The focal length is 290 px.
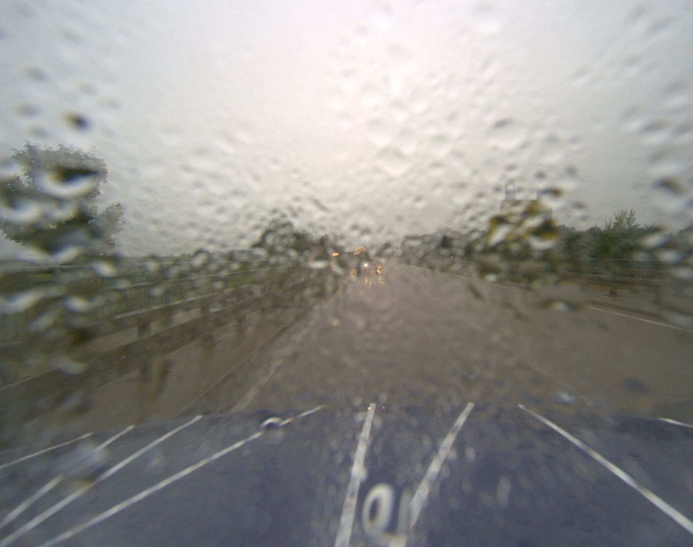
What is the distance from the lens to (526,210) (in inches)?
614

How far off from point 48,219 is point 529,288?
1725cm

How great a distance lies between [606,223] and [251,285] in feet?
70.2

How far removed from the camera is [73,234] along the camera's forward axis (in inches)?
473

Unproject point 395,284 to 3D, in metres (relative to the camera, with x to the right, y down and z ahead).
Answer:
(3.02, 0.61, 16.99)

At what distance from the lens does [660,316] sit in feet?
19.7

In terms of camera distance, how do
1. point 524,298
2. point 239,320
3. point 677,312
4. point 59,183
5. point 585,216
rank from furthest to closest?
point 585,216
point 59,183
point 524,298
point 677,312
point 239,320

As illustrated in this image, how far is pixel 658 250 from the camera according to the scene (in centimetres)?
1529

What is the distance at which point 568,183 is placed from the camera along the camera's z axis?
14.2m

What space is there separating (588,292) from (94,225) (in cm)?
1756

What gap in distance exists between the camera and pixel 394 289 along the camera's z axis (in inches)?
566

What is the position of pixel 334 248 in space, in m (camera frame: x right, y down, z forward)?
(-2.40, -6.31, 72.01)

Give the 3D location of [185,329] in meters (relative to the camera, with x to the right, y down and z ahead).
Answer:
(-3.44, 1.21, 6.77)

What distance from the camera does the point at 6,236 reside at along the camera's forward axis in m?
10.7

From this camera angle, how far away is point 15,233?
10837mm

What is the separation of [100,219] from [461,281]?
56.0 ft

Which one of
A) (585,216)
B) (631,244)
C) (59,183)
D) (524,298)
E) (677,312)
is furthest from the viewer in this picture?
(631,244)

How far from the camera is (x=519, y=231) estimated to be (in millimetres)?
15729

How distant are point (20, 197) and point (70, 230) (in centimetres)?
220

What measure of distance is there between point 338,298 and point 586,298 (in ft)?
27.7

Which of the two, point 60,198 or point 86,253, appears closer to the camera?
point 60,198

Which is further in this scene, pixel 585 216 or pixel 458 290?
pixel 585 216

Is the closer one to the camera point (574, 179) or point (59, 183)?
point (59, 183)
